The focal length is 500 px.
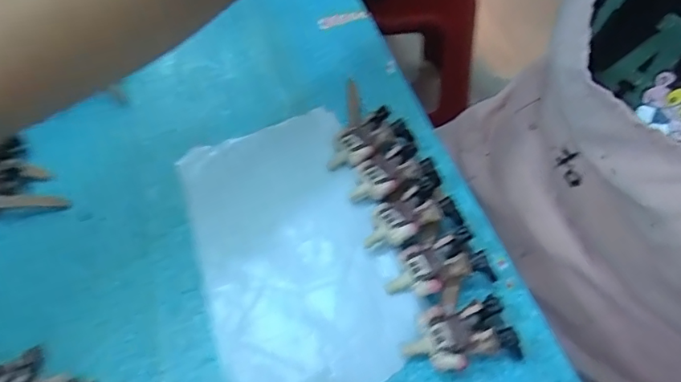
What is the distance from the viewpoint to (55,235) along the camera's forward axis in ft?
1.074

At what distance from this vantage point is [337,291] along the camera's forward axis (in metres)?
0.298

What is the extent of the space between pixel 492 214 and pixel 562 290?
9.1 cm

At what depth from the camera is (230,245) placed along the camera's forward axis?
0.319 meters

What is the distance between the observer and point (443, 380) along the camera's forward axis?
0.868 ft

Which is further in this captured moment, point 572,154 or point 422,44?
point 422,44

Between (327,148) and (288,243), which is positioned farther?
(327,148)

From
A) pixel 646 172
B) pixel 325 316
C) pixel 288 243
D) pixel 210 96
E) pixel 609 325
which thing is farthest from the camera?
pixel 210 96

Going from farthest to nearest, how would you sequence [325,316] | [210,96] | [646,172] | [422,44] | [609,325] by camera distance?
1. [422,44]
2. [210,96]
3. [609,325]
4. [325,316]
5. [646,172]

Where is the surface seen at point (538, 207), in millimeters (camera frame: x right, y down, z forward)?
(163, 14, 413)

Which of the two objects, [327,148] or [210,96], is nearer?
[327,148]

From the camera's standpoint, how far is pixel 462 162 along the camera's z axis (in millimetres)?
502

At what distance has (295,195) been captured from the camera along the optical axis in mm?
340

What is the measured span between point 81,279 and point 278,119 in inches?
6.79

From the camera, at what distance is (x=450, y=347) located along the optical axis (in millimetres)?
260

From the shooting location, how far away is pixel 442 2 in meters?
0.984

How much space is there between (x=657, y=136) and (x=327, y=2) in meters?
0.330

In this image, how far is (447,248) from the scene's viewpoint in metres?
0.292

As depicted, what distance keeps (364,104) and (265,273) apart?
0.154 m

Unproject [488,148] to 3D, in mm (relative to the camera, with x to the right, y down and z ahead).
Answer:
(148, -43, 501)

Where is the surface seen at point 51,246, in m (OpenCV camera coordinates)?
(-0.186, 0.036, 0.323)

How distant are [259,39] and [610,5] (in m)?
0.286

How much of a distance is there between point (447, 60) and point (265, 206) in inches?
33.73
